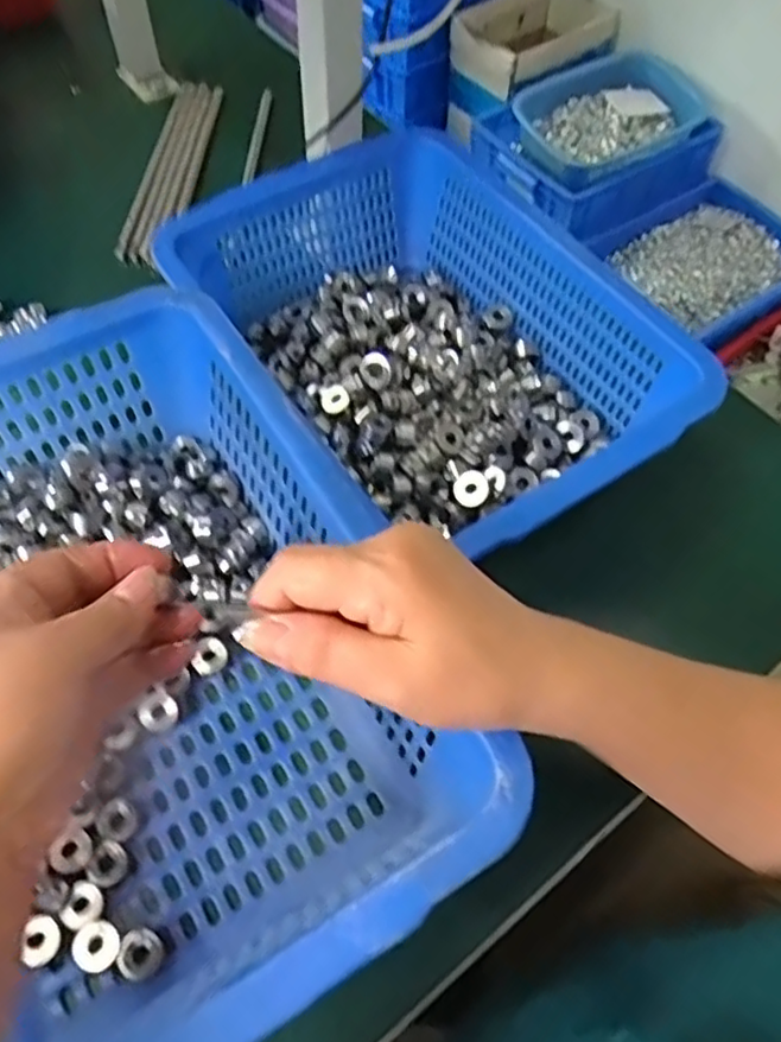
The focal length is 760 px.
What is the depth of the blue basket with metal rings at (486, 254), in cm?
49.0
